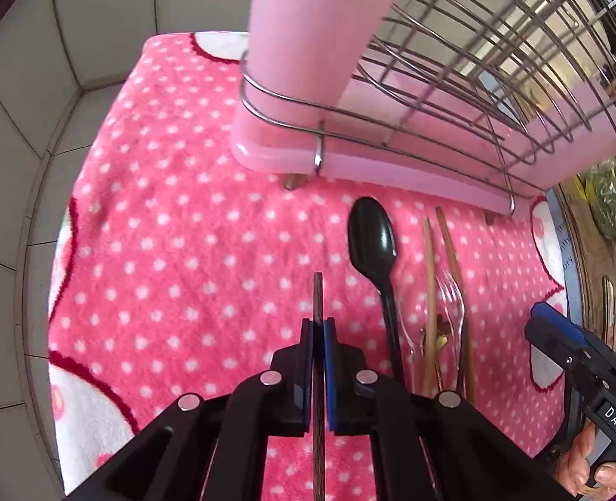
Say whether the spot at x=346, y=264 is located less than 8 cm from the camera that shot this. Return a boolean.
false
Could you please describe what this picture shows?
A gripper is over a pink cloth with white dots, where some utensils lie near a pink dish rack with metal wires.
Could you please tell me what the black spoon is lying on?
On a pink dotted cloth
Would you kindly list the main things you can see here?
Cloth, spoon, fork, thin sticks, dish rack, gripper
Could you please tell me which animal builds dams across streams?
Beavers build dams across streams.
Give me the depth of the pink dotted towel at pixel x=183, y=243.
approx. 14.1 cm
depth of the black spoon at pixel x=373, y=239
approx. 15.9 cm
